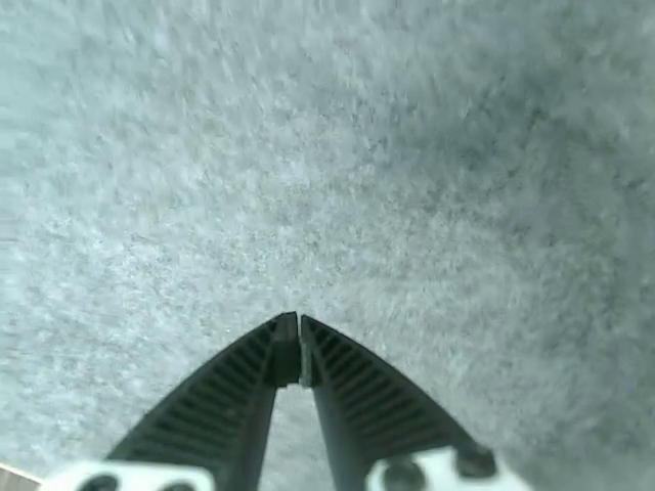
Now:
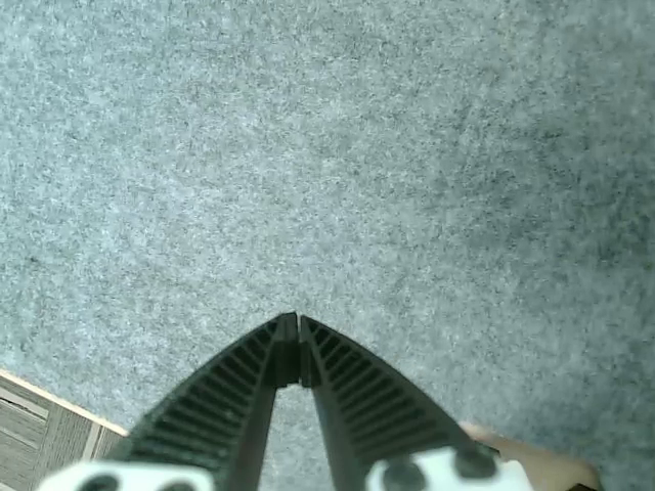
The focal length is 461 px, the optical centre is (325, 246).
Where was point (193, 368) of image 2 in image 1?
[123, 428]
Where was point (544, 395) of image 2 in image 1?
hidden
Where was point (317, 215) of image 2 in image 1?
[269, 285]
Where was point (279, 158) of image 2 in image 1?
[229, 219]
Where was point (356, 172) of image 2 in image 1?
[316, 244]
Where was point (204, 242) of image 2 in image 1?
[135, 303]
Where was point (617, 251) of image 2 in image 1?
[562, 343]
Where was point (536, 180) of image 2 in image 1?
[500, 272]
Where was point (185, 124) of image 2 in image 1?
[110, 166]
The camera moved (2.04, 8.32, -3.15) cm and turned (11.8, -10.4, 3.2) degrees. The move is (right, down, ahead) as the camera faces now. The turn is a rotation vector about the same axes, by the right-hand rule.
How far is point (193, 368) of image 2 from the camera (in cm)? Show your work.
Match in image 1: (123, 428)
Lens distortion: small
Without the rotation = (123, 428) rotated by (-11.8, 10.4, -3.2) degrees = (214, 543)
Parallax in y = 543 − 368 = 175 px
Pixels from centre = 543 − 246 = 297 px
Depth = (focal length × move down − pixels from centre × move ahead) / parallax = (461 × 8.32 − 297 × (-3.15)) / 175 = (3835.52 − (-935.55)) / 175 = 4771.07 / 175 = 27.3 cm
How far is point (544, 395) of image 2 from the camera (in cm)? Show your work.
Match in image 1: hidden, so can't triangulate
Depth by eye ≈ 23.4 cm
